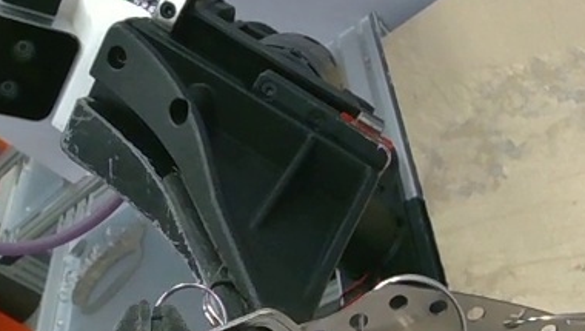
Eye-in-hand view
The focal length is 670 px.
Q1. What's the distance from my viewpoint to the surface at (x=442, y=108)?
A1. Approx. 64.1 centimetres.

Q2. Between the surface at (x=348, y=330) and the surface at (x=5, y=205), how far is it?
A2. Approx. 148.3 centimetres.

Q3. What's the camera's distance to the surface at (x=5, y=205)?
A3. Approx. 147.2 centimetres.

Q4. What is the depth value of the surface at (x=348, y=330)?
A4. Approx. 15.5 centimetres.

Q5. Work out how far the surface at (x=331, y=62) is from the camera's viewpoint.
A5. Approx. 32.5 centimetres.

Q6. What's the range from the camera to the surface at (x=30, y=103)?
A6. Approx. 25.0 centimetres.

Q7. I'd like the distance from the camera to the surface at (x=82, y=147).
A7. Approx. 22.8 centimetres.

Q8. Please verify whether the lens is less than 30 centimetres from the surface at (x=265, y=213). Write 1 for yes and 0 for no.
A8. 1

